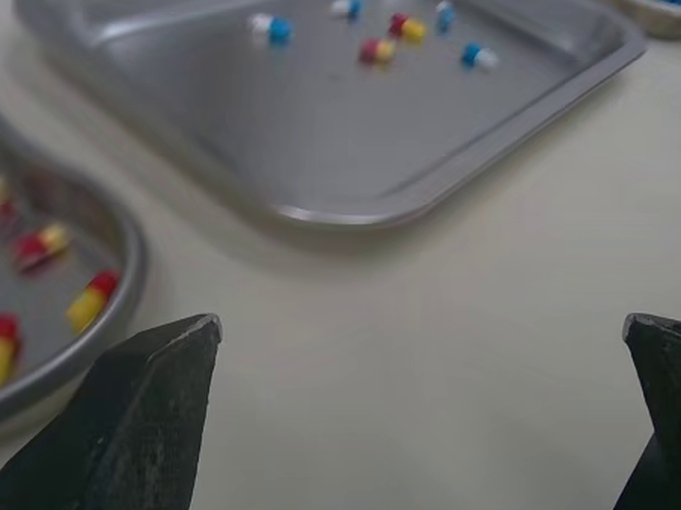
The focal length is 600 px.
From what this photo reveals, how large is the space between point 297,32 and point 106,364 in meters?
0.279

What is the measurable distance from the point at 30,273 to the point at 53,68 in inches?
4.60

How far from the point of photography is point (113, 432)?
0.209 ft

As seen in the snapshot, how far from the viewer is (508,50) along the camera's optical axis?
354 mm

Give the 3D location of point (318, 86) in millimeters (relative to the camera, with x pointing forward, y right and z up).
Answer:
(284, -10, 79)

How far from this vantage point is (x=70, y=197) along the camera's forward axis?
181 mm

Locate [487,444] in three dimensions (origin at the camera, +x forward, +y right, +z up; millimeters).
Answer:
(163, 41, -53)

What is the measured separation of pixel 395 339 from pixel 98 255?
0.093 meters

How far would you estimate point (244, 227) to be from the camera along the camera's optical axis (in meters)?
0.201

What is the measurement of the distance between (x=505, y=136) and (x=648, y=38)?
0.245 m

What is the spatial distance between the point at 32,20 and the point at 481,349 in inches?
8.03

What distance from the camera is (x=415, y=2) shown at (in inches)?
14.98

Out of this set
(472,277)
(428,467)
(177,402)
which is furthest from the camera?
(472,277)

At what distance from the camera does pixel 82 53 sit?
22.4cm

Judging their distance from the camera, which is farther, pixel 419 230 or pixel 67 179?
pixel 419 230

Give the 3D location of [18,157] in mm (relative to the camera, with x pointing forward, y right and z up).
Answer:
(182, -95, 29)

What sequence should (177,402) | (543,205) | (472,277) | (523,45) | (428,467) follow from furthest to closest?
1. (523,45)
2. (543,205)
3. (472,277)
4. (428,467)
5. (177,402)

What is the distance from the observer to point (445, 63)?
327 mm

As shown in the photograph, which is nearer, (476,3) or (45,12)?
(45,12)

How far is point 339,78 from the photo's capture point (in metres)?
0.293

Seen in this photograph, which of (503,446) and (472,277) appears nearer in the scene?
(503,446)

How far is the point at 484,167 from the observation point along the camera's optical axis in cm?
23.1

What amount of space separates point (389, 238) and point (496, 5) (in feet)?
0.869
